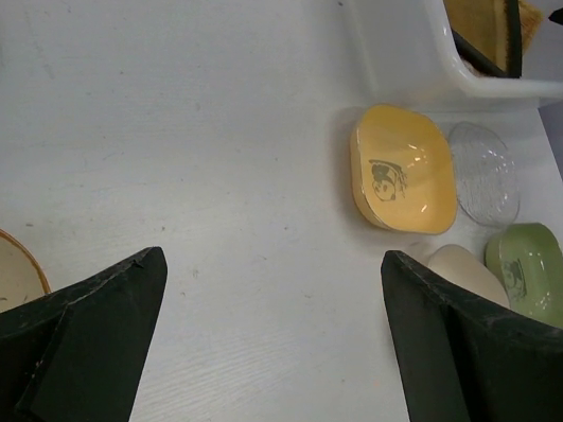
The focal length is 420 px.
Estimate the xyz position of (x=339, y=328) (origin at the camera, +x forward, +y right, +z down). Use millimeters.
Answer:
(403, 57, 114)

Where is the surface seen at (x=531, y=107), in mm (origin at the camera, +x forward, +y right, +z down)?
(640, 391, -162)

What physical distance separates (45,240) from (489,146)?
55.4cm

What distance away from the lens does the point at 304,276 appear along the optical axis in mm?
396

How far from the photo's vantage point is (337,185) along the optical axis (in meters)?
0.440

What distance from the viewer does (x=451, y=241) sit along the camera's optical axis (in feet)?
1.673

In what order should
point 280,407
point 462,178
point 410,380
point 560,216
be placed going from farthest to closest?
1. point 560,216
2. point 462,178
3. point 280,407
4. point 410,380

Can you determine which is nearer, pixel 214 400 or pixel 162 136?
pixel 214 400

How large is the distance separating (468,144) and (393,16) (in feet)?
0.713

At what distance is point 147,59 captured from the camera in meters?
0.365

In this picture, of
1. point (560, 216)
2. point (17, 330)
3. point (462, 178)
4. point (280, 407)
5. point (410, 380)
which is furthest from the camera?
point (560, 216)

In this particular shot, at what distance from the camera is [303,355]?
1.238 ft

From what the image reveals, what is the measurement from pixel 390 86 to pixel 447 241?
19.9 centimetres

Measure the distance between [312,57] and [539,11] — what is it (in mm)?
405

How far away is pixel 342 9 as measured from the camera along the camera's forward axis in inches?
19.81

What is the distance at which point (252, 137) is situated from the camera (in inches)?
15.82

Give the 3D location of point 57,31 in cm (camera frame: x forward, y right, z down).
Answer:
(33.3, -17.9, -14.4)

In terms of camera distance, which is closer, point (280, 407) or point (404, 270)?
point (404, 270)

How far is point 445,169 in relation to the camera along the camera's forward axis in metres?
0.485

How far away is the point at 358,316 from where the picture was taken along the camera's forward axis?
0.417 m

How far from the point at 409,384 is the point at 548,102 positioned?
2.098 ft

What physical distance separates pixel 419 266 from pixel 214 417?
0.270 m

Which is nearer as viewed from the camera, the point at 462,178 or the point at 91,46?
the point at 91,46
